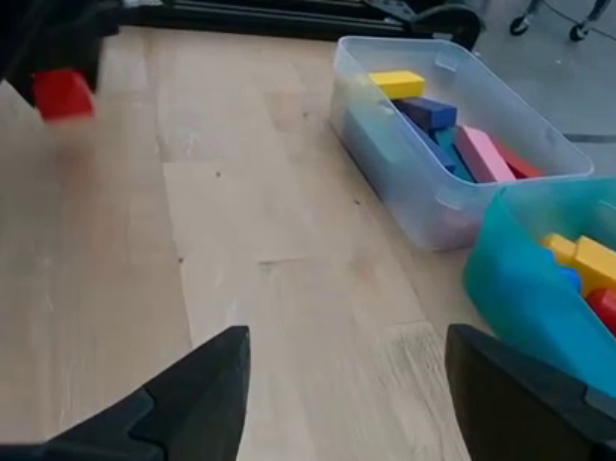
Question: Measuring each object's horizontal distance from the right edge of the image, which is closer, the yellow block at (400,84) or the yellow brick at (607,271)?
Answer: the yellow brick

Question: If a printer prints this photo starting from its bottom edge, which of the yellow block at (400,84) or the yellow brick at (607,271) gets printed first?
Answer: the yellow brick

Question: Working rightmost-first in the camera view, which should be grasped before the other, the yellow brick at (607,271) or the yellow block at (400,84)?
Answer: the yellow brick

